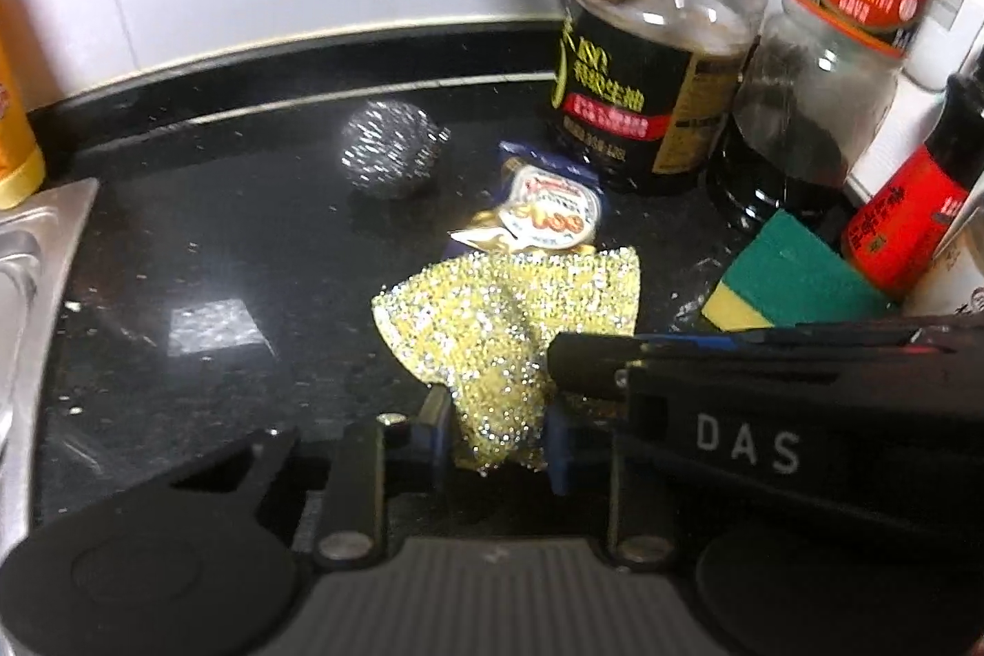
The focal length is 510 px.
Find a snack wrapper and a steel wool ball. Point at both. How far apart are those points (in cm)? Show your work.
Snack wrapper: pixel (544, 211), depth: about 24.2 cm
Steel wool ball: pixel (389, 146), depth: about 24.5 cm
Gap across the image: about 8.3 cm
Depth gap = 24.5 - 24.2 = 0.3 cm
Straight-line distance = sqrt(gap across the image^2 + depth gap^2) = sqrt(8.3^2 + 0.3^2) = 8.3 cm
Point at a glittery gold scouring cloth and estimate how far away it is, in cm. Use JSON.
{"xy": [508, 314], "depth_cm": 15.8}
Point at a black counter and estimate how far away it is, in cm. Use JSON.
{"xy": [212, 244], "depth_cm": 24.3}
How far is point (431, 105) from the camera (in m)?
0.326
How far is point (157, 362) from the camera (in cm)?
19.9
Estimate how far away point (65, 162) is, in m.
0.275
